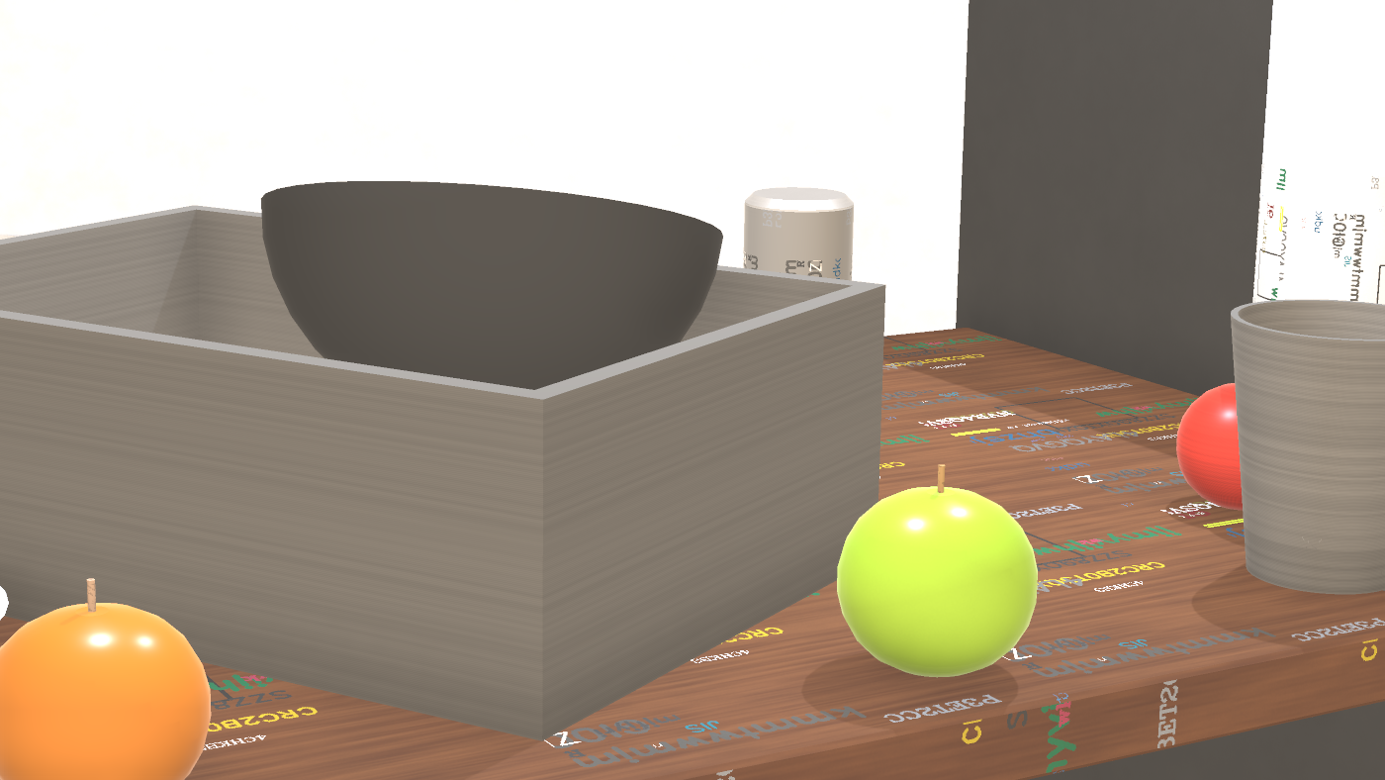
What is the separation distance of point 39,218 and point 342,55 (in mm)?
506

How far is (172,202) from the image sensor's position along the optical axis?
3615 millimetres

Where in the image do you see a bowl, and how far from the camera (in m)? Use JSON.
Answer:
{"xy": [484, 277], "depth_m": 0.925}

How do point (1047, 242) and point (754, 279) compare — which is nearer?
point (754, 279)

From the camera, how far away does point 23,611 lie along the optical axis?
0.96m

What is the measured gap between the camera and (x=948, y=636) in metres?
0.89

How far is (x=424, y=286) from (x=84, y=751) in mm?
253

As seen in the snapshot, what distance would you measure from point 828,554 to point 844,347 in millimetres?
86

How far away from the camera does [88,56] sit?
356.2 centimetres

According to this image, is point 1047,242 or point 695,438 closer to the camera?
point 695,438

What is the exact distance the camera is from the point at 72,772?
2.434 ft

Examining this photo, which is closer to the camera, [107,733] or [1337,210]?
[107,733]

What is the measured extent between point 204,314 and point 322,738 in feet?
1.39

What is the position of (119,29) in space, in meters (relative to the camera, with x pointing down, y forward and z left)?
(-0.520, 3.556, 0.826)

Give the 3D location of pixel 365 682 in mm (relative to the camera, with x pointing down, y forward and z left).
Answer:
(104, 880, 117)

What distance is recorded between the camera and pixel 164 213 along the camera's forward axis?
3.925 feet

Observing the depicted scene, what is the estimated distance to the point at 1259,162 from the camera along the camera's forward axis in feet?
4.35

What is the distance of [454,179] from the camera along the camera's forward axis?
3632 mm
